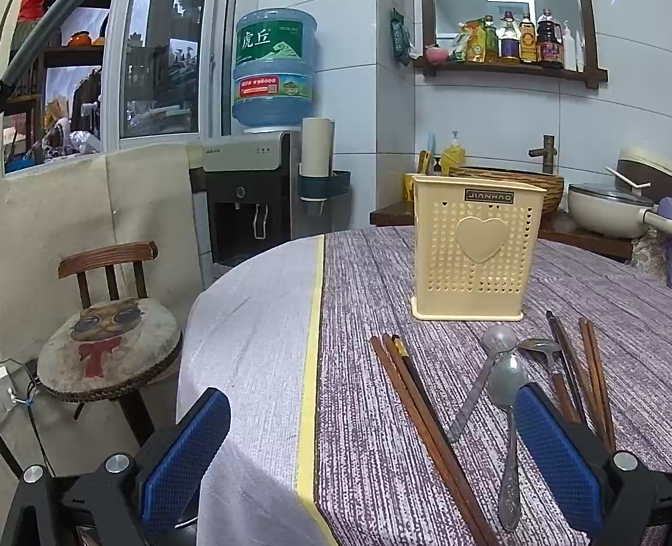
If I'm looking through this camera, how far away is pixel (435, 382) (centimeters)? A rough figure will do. 28 cm.
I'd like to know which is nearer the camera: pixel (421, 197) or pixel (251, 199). Pixel (421, 197).
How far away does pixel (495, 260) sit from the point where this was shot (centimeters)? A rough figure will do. 35 cm.
